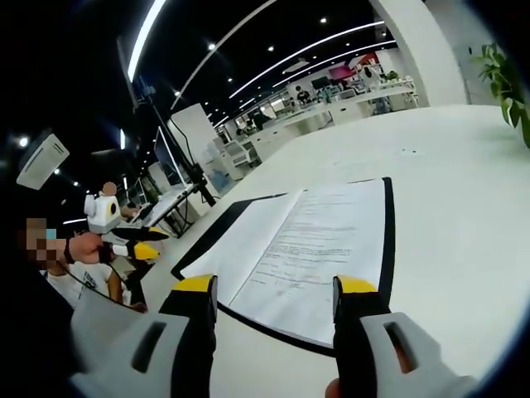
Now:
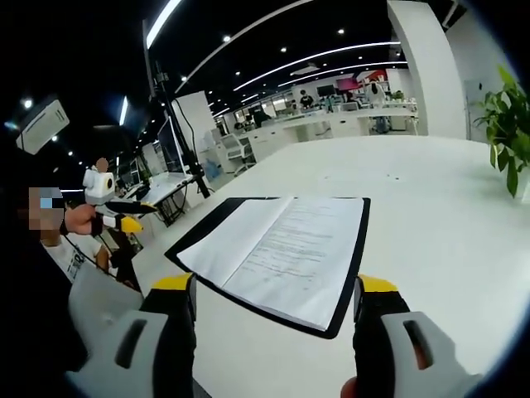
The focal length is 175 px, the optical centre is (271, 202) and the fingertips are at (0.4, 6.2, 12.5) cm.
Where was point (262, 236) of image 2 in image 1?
[272, 240]
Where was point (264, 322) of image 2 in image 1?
[281, 346]
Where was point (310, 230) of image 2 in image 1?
[327, 225]
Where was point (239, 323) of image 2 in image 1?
[252, 349]
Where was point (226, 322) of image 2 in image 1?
[236, 348]
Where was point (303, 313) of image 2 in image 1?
[327, 333]
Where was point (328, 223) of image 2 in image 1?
[347, 213]
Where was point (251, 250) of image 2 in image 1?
[259, 258]
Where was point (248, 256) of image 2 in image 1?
[256, 265]
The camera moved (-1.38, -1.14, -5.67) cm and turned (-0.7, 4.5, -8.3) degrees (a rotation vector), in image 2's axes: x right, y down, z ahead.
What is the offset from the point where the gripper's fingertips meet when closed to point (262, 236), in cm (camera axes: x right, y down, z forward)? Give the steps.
Match in image 1: (272, 240)
Lens distortion: small
Without the rotation = (272, 240) rotated by (0.7, -4.5, 8.3) degrees = (253, 237)
Parallax in x = 253 - 262 = -9 px, too small to triangulate
Depth by eye: about 37.0 cm
Right of the camera = (x - centre x) * depth / focal length = (262 - 271) * 37.0 / 175 = -1.9 cm
Down from the camera = (y - centre y) * depth / focal length = (236 - 202) * 37.0 / 175 = 7.2 cm
From the fingertips = (right, down, depth) - fingertips = (-1.9, 7.2, 37.0) - (0.4, 6.2, 12.5) = (-2.3, 1.0, 24.5) cm
Is that point where the fingertips would close? no
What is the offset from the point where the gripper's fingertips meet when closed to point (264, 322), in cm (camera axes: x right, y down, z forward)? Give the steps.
Match in image 1: (281, 346)
Lens distortion: too large to triangulate
Depth by eye: about 20.4 cm
Right of the camera: about -1.0 cm
Down from the camera: about 16.7 cm
From the fingertips = (right, down, depth) - fingertips = (-1.0, 16.7, 20.4) - (0.4, 6.2, 12.5) = (-1.4, 10.5, 7.9) cm
Is that point where the fingertips would close? no
